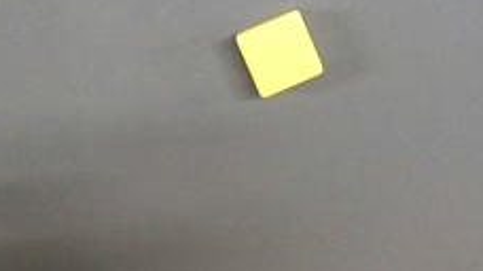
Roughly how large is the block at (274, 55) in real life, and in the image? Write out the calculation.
True span: about 5.3 cm
Opposite edges: (245, 69), (311, 40)
Apparent span = sqrt((311 - 245)^2 + (69 - 40)^2) = 72 px
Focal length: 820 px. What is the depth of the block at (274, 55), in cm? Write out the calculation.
Depth = focal length * true span / apparent span = 820 * 5.3 / 72 = 60.4 cm
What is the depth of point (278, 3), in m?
0.632
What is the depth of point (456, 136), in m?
0.652
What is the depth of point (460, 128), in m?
0.651
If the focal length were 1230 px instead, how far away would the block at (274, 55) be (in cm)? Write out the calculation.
Depth = focal length * true span / apparent span = 1230 * 5.3 / 72 = 90.5 cm
